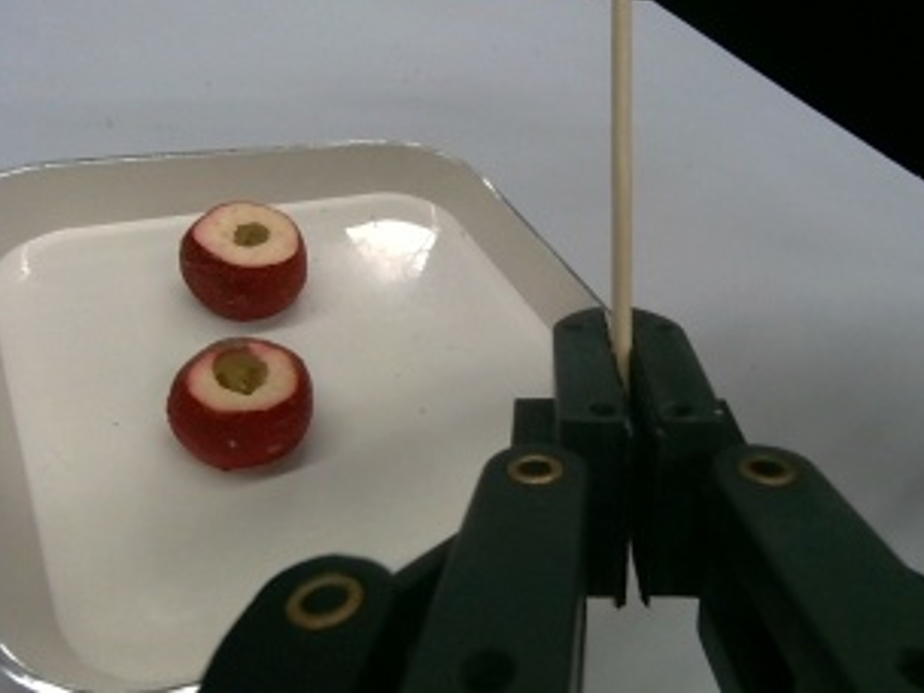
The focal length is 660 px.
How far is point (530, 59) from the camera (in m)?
0.384
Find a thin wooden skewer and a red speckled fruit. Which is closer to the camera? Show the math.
Thin wooden skewer: at (618, 335), depth: about 9.3 cm
Red speckled fruit: at (241, 384), depth: about 14.6 cm
Compare the depths: 9.3 < 14.6
Closer: thin wooden skewer
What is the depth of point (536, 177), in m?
0.285
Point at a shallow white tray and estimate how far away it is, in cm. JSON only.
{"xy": [126, 545], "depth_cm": 12.8}
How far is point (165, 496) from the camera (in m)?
0.137
